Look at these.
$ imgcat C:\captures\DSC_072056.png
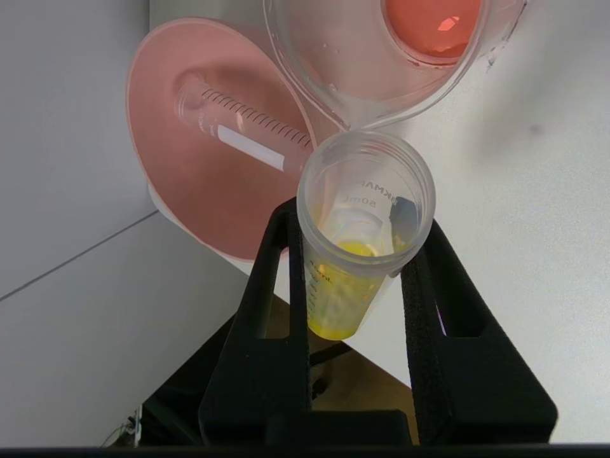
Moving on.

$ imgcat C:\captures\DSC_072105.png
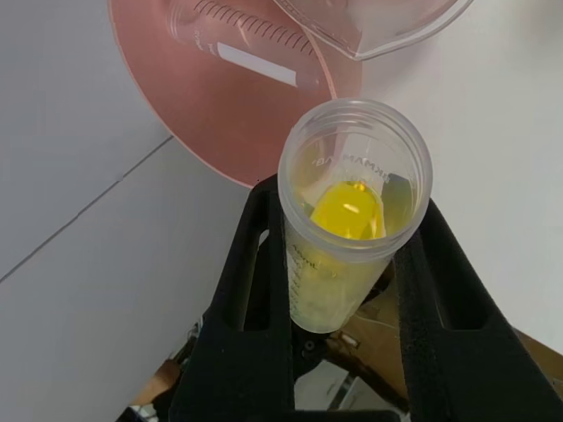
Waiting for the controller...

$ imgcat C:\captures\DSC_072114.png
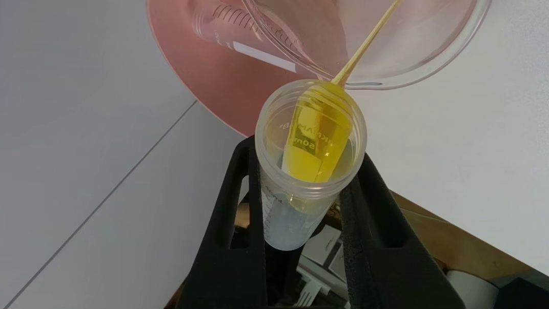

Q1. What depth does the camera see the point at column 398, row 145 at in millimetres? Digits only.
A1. 310

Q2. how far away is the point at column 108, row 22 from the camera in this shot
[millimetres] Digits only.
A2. 283

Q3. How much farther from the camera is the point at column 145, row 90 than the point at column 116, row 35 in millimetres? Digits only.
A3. 64

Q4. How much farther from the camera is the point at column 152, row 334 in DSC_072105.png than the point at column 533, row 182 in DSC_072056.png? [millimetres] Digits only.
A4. 431

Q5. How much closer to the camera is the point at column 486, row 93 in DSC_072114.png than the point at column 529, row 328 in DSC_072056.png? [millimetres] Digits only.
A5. 60

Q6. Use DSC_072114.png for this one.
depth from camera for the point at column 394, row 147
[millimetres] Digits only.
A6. 314

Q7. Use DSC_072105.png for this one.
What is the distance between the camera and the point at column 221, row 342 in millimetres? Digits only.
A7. 78

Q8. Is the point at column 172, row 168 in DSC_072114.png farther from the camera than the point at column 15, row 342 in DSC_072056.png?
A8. yes

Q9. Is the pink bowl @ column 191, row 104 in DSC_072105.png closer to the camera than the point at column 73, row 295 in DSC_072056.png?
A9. yes

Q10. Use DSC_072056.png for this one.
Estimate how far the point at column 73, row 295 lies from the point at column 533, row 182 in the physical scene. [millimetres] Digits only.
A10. 420

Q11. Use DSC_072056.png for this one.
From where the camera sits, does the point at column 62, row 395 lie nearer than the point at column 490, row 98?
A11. no

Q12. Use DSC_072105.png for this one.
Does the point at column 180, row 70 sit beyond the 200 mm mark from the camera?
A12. yes

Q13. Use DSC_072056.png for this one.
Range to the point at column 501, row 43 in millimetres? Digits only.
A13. 206

